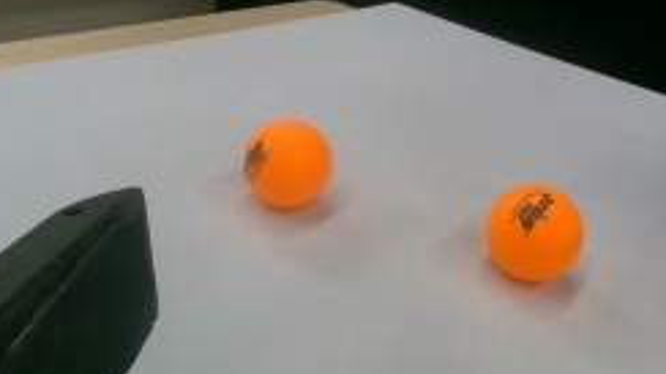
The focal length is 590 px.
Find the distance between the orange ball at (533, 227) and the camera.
0.228 meters

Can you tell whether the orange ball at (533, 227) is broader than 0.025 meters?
yep

